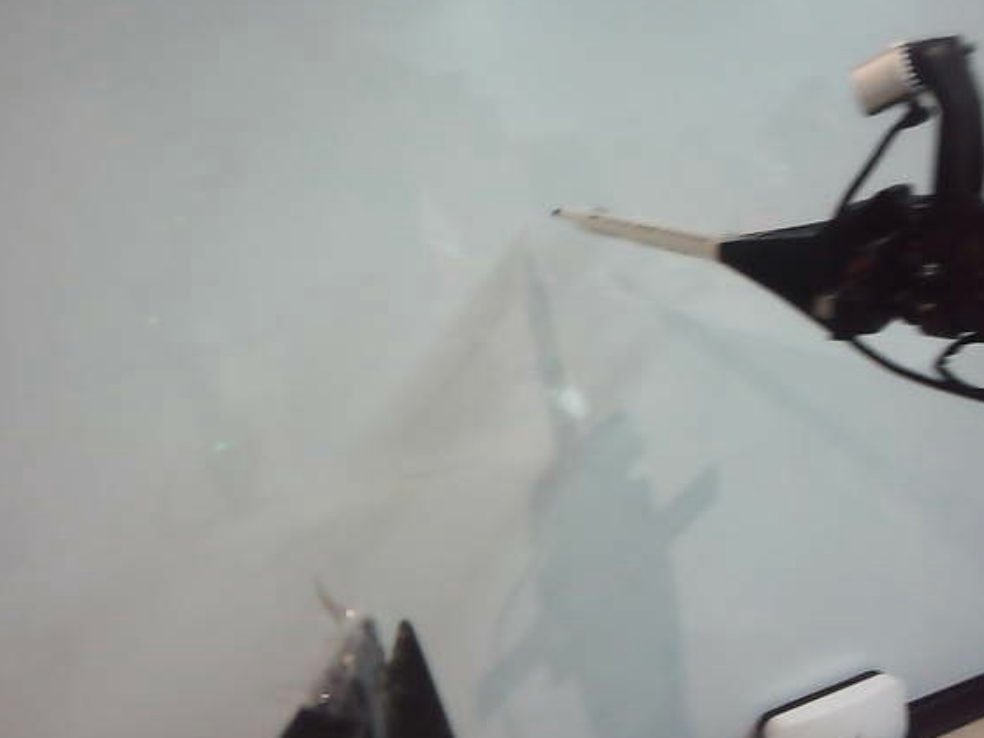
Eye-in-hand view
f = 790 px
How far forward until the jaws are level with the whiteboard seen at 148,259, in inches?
Around 14.8in.

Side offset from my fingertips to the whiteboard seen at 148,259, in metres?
0.182m to the left.

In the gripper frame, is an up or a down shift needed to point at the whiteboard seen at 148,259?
Down.

